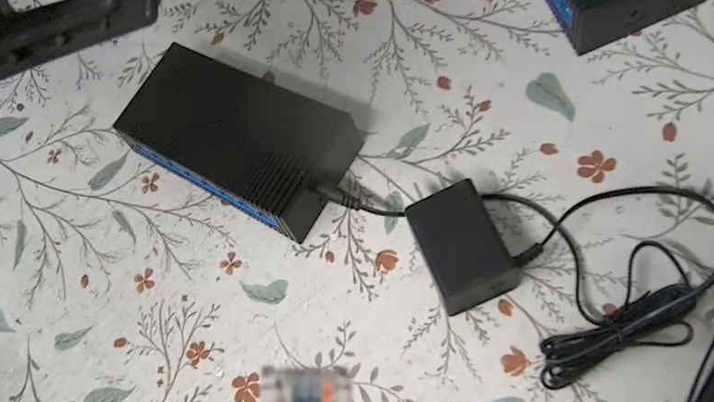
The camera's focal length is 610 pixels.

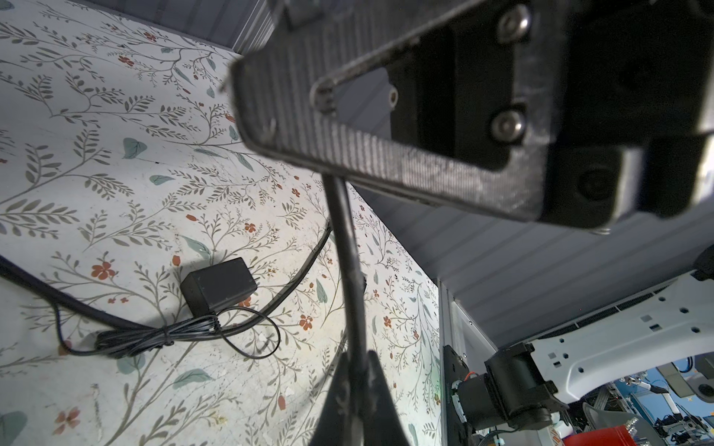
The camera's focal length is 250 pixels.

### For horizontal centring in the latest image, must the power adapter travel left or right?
right

